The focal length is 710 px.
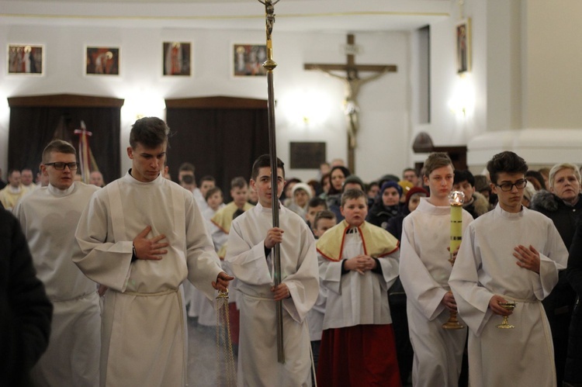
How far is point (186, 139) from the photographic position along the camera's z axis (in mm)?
17656

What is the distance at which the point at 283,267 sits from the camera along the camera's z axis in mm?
5219

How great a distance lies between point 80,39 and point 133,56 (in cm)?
135

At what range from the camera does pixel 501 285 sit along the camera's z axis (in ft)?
15.5

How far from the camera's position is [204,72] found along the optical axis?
1773cm

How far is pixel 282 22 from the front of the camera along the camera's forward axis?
17078 millimetres

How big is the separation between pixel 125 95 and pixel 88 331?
12.9 meters

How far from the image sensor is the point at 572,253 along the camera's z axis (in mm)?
4773

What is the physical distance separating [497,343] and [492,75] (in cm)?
910

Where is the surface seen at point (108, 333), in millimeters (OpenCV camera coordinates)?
(-1115, 857, 4344)

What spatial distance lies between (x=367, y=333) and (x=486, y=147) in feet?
25.9

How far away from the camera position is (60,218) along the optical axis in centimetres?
513

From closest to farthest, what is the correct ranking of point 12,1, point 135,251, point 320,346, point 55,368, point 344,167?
point 135,251 → point 55,368 → point 320,346 → point 344,167 → point 12,1

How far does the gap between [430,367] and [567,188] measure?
6.41ft

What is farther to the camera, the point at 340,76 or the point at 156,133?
the point at 340,76

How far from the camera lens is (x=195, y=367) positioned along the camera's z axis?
7.30m

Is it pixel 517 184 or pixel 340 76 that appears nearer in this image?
pixel 517 184

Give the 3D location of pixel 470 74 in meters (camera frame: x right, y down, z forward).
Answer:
(3.67, -2.44, 14.55)

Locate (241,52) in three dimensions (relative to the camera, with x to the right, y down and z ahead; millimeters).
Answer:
(-1235, -3539, 17844)

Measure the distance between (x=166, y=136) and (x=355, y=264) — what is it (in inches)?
82.7

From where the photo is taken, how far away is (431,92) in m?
16.8

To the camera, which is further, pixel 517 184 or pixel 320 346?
pixel 320 346

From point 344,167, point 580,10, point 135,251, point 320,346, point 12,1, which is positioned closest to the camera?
point 135,251
